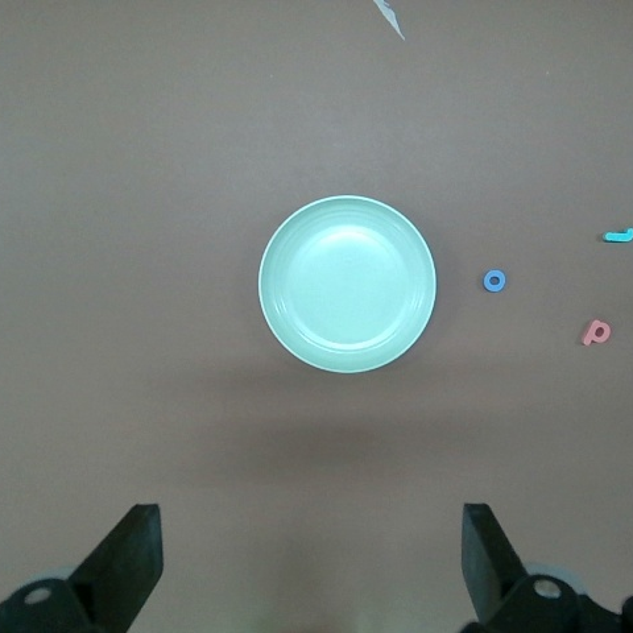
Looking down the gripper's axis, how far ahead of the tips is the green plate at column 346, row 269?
42.7 cm.

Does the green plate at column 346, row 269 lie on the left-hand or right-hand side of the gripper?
Right.

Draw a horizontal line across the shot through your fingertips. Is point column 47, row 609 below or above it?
Below.

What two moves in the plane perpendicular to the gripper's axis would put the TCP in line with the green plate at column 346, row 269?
Right by 1.0 cm and up by 8.5 cm.

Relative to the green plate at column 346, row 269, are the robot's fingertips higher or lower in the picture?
Lower.

